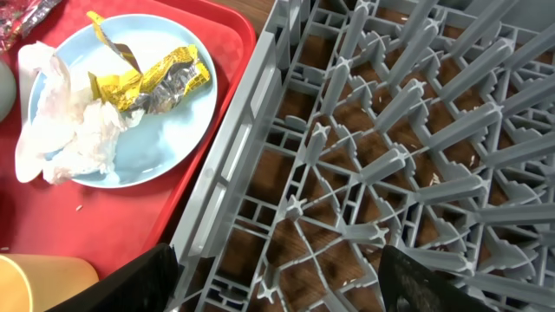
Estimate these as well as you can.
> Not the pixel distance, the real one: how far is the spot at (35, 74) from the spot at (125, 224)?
19.2 cm.
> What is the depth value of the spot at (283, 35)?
22.0 cm.
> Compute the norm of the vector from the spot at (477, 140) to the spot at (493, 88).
5.6 cm.
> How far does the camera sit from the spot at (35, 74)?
29.4 cm.
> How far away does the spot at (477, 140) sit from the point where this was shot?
25.7 cm.
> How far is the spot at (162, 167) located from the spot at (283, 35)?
15.7 cm.
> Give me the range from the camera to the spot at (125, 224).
25.8 cm.
